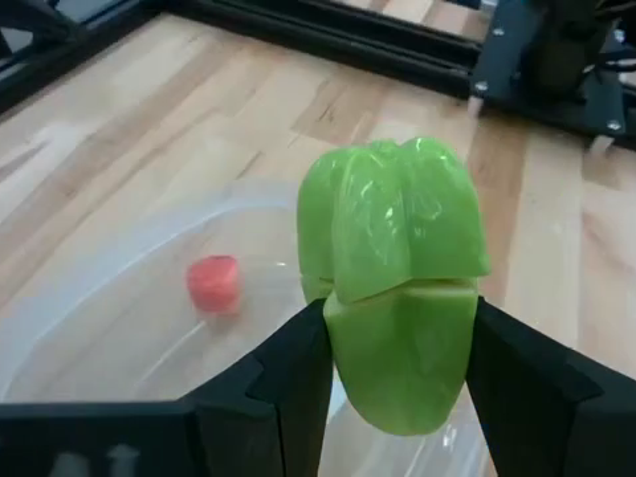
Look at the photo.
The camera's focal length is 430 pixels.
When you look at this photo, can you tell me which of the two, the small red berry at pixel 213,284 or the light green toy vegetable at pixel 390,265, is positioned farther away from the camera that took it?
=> The more distant is the small red berry.
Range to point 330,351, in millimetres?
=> Close to 93 mm.
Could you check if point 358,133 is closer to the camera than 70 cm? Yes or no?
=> Yes
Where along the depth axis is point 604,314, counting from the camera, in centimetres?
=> It's about 23.8 cm away.
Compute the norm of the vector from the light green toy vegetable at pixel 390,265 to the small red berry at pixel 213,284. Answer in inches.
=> I'd say 5.4 in.
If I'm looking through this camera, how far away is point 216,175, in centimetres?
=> It's roughly 29.5 cm from the lens.
